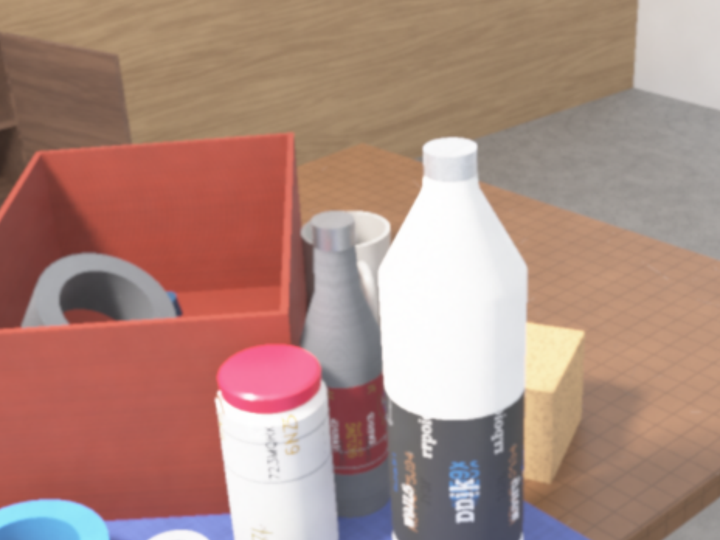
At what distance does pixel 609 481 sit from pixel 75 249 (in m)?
0.59

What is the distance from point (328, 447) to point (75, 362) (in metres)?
0.19

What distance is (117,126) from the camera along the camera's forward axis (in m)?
2.12

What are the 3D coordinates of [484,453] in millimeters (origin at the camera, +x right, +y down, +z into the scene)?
(76, 112, 683)

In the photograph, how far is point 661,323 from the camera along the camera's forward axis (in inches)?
42.16

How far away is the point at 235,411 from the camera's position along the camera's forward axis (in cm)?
72.7

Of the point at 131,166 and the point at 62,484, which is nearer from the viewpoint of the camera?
the point at 62,484

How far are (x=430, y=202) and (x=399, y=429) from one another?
149mm

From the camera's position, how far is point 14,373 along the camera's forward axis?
780 millimetres

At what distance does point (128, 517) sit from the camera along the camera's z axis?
84.0 centimetres

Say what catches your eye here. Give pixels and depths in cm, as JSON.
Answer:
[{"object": "bottle", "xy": [455, 391], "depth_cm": 66.1}]

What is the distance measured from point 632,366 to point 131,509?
0.46 meters

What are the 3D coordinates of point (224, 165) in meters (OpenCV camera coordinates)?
(-0.137, -0.105, 1.115)

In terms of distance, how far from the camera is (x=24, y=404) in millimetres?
792

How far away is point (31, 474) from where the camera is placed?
819 mm

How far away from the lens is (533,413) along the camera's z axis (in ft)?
2.75
